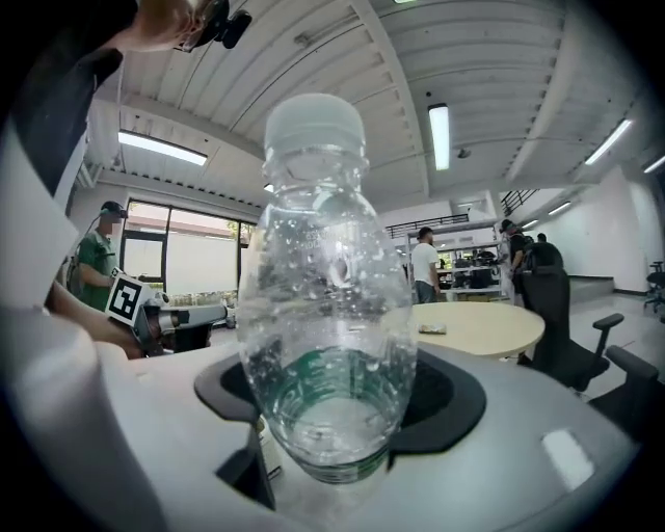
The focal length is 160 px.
How much distance separates the camera from the point at (x=204, y=234)?
Roughly 2.84 m.
From the camera, how far is the point at (x=238, y=173)?
Roughly 2.24 m.
How far into the scene is the point at (x=224, y=206), counting from the camera?
Roughly 2.93 m.
